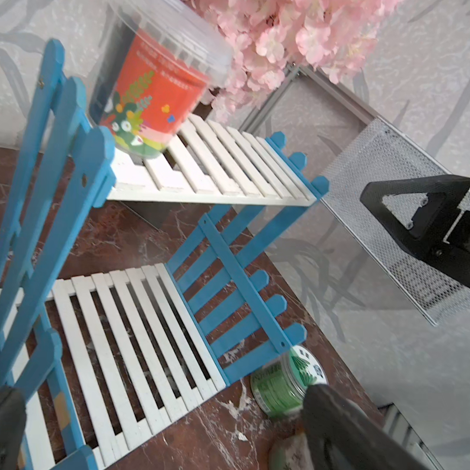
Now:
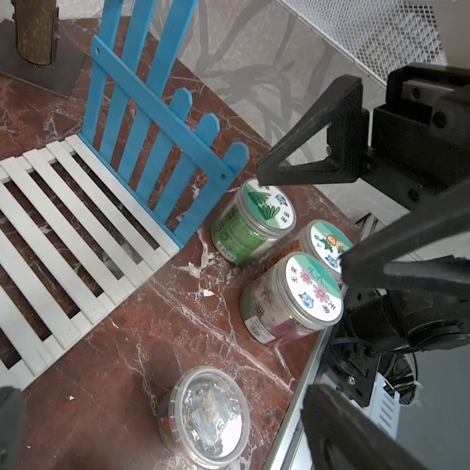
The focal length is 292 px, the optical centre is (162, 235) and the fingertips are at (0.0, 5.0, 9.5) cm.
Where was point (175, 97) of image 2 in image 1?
[255, 274]
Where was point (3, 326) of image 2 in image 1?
[90, 411]
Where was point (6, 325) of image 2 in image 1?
[93, 410]
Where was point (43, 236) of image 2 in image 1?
[128, 340]
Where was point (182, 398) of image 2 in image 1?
out of view
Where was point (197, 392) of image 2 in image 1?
out of view
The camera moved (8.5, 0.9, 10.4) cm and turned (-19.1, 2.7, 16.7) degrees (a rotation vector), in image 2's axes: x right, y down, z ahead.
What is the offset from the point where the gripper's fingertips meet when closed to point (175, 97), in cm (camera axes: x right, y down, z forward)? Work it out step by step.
Same point in image 1: (255, 274)
Lens distortion: small
Without the rotation = (255, 274) rotated by (19.1, -2.7, -16.7) degrees = (235, 150)
Shift in x = 235 - 175 = 60 px
Pixels from centre = 235 - 162 = 73 px
Depth = (focal length * move right - pixels from centre * move ahead) / shift = (292 * 8.5 - 73 * 10.4) / 60 = (2482 - 759.2) / 60 = 1722.8 / 60 = 28.7 cm
Right of the camera ≈ 1.2 cm
Down from the camera ≈ -12.7 cm
From the fingertips = (right, down, depth) - fingertips = (1.2, -12.7, 28.7) - (0.0, 5.0, 9.5) = (1.2, -17.7, 19.2) cm
Would the fingertips close on that exact spot? no
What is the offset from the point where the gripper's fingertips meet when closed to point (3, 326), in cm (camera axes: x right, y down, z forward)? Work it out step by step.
Same point in image 1: (90, 411)
Lens distortion: small
Without the rotation = (90, 411) rotated by (19.1, -2.7, -16.7) degrees = (120, 312)
Shift in x = 120 - 3 = 117 px
Pixels from centre = 120 - 162 = -42 px
Depth = (focal length * move right - pixels from centre * move ahead) / shift = (292 * 8.5 - (-42) * 10.4) / 117 = (2482 - (-436.8)) / 117 = 2918.8 / 117 = 24.9 cm
Right of the camera ≈ -13.5 cm
Down from the camera ≈ 7.3 cm
From the fingertips = (right, down, depth) - fingertips = (-13.5, 7.3, 24.9) - (0.0, 5.0, 9.5) = (-13.5, 2.3, 15.4) cm
Would the fingertips close on that exact spot? no
